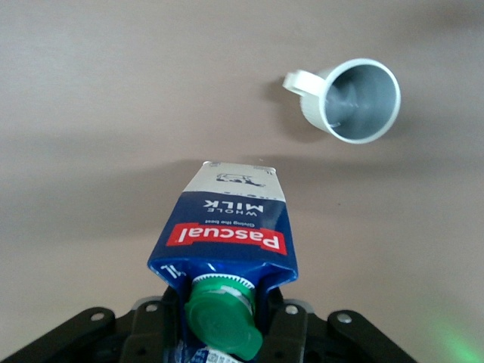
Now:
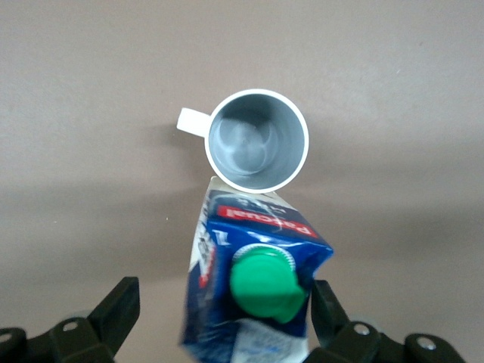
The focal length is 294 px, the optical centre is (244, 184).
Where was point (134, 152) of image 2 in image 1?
[240, 105]
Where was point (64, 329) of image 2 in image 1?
on the gripper
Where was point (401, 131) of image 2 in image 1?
[461, 91]
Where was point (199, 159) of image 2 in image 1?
[292, 112]
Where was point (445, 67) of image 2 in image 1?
out of view
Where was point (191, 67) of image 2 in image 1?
[292, 33]
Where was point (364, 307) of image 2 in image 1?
[409, 235]
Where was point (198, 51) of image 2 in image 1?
[298, 18]
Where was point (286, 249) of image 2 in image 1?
moved
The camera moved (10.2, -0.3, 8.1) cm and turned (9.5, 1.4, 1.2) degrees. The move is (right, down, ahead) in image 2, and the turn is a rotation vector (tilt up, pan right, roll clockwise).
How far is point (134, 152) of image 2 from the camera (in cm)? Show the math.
Match in image 1: (240, 105)
Lens distortion: small
Corrected for the turn = (240, 105) rotated by (-9.5, -1.4, -1.2) degrees = (232, 156)
Shift in x = 232 - 134 = 98 px
Pixels from centre = 232 - 244 = -12 px
Depth = (focal length * move right - pixels from centre * move ahead) / shift = (294 * 10.2 - (-12) * 8.1) / 98 = (2998.8 - (-97.2)) / 98 = 3096 / 98 = 31.6 cm
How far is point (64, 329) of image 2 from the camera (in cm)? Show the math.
Match in image 1: it moves with the camera, so can't triangulate
Estimated depth: about 10.1 cm
